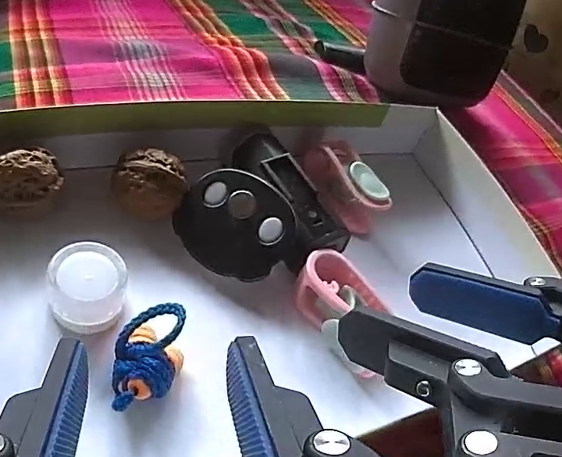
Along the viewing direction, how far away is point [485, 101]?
Roughly 39.9 cm.

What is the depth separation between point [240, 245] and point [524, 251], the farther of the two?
Roughly 4.0 cm.

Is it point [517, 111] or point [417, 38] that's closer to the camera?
Point [417, 38].

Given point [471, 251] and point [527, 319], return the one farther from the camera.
Point [471, 251].

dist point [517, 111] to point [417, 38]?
Roughly 19.0 cm.

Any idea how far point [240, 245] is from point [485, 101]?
Roughly 32.2 cm.

